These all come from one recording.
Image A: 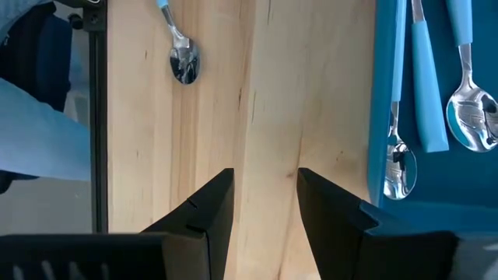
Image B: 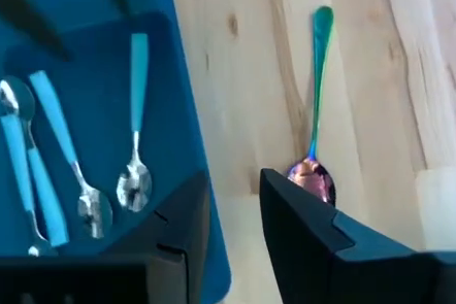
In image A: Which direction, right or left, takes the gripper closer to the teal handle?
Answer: right
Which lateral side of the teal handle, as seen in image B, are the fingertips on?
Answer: right
